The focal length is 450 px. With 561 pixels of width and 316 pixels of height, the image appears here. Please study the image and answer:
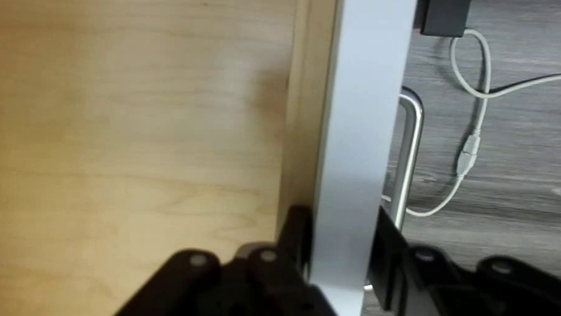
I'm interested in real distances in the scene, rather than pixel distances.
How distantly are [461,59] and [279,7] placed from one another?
797 millimetres

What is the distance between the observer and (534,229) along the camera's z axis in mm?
1056

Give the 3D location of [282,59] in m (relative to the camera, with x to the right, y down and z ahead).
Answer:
(0.001, -0.049, 0.232)

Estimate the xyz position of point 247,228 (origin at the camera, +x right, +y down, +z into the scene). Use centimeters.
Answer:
(-1.9, 4.1, 26.0)

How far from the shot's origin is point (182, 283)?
10.9 cm

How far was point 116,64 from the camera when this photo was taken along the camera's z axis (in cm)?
23.6

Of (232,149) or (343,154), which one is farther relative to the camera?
(232,149)

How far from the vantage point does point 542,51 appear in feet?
3.038

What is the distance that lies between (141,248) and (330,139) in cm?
17.5

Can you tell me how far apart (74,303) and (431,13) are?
0.756 meters

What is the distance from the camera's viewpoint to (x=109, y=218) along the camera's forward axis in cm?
26.3

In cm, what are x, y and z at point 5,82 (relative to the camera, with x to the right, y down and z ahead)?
(-14.9, -4.1, 23.9)

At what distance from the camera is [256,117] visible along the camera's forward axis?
24.1cm

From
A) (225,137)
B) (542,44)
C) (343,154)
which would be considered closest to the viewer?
(343,154)

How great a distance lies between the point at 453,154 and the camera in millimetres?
993

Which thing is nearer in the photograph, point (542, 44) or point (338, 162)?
point (338, 162)

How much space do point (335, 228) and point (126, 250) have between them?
16.9 centimetres

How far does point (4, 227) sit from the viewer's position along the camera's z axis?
10.45 inches

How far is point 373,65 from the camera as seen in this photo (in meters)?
0.128

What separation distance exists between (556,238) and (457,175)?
0.286 meters

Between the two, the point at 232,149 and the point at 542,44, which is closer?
the point at 232,149

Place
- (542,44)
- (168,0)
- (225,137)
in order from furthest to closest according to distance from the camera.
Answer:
1. (542,44)
2. (225,137)
3. (168,0)

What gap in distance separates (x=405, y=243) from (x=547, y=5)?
0.931m
